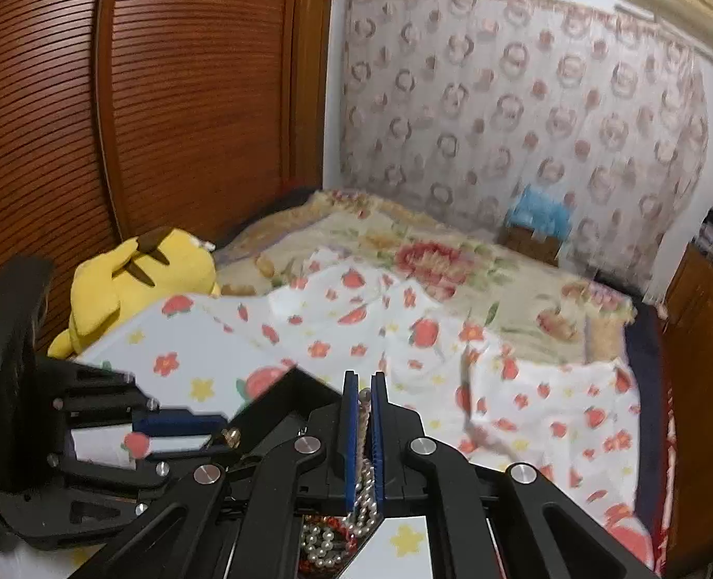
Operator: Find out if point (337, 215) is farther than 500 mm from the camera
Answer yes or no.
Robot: Yes.
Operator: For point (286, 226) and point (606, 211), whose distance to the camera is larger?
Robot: Point (606, 211).
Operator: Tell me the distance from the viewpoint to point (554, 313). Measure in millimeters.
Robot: 875 mm.
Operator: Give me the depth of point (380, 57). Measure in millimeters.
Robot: 1641 mm.
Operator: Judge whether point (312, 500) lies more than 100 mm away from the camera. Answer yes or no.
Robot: No.
